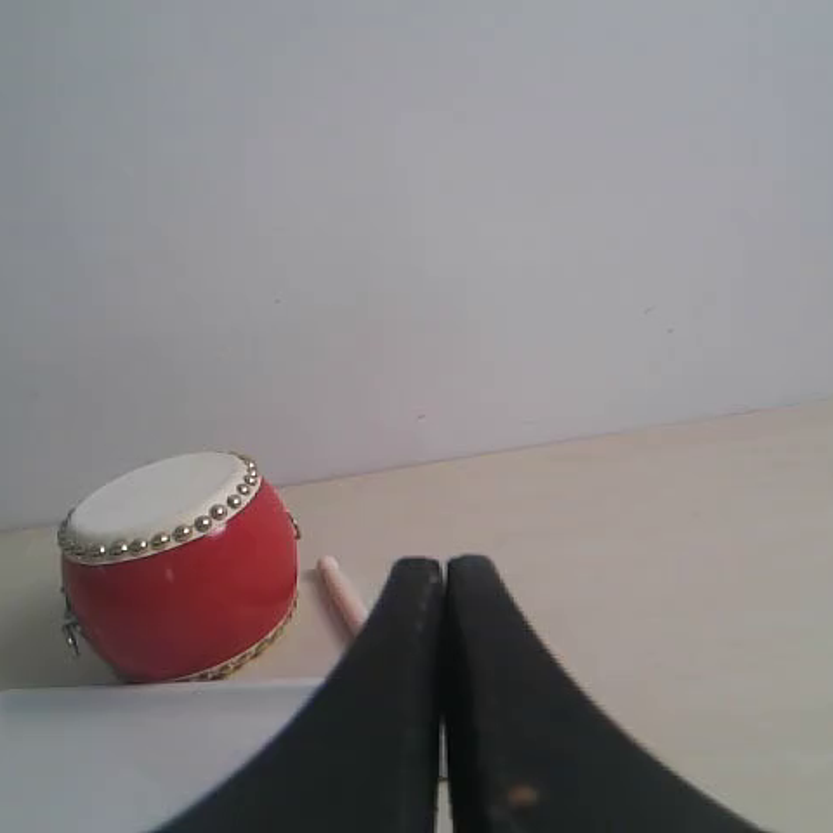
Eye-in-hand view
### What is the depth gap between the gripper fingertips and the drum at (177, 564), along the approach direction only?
33 centimeters

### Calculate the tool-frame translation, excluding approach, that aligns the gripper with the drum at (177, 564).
left: 15 centimeters and down: 20 centimeters

